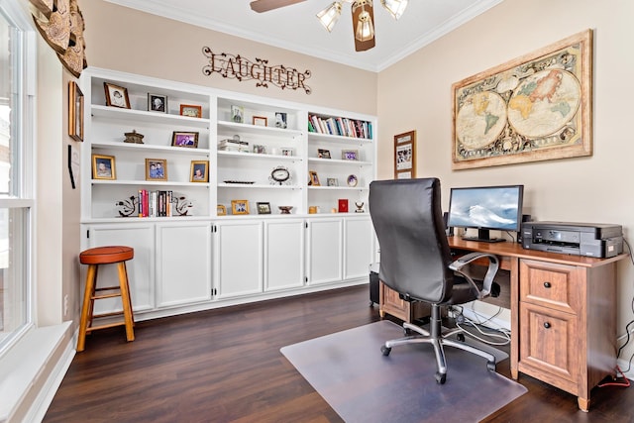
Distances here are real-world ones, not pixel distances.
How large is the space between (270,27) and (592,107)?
274 centimetres

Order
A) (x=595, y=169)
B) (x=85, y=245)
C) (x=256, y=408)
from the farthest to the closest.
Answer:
1. (x=85, y=245)
2. (x=595, y=169)
3. (x=256, y=408)

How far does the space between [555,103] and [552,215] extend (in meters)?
0.79

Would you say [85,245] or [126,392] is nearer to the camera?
[126,392]

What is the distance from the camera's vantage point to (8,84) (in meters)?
1.63

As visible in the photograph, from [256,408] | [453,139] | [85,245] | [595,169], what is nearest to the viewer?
[256,408]

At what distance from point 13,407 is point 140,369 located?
0.75m

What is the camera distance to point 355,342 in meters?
2.24

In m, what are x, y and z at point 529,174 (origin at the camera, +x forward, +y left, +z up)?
(2.31, -1.62, 0.28)

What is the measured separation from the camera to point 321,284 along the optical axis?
3.48 meters

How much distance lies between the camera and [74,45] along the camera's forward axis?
1773 mm

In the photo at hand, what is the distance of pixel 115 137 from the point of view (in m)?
2.75

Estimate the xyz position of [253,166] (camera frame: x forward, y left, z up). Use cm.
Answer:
(337, 71, 50)

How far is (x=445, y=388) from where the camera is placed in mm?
1678

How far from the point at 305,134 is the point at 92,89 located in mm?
1985

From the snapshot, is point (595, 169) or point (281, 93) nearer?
point (595, 169)

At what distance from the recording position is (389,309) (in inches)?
106

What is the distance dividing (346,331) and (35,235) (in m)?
2.17

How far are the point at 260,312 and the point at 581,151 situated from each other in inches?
109

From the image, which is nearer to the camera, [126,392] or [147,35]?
[126,392]

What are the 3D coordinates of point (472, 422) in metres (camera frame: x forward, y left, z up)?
(1.42, -0.73, -0.99)

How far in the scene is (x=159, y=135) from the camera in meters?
2.92

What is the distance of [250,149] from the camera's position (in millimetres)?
3312
